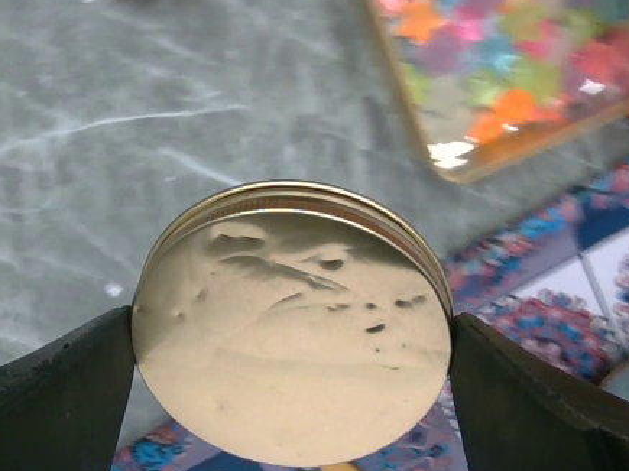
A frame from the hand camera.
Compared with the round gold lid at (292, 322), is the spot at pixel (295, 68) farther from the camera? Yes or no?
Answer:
yes
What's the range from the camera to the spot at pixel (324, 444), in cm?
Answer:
about 14.9 cm
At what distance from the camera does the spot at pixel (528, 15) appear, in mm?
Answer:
about 282 mm
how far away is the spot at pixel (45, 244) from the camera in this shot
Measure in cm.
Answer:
about 29.7 cm
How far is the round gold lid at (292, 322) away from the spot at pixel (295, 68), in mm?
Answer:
about 185 mm
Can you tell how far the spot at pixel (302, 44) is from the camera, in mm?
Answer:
about 283 mm
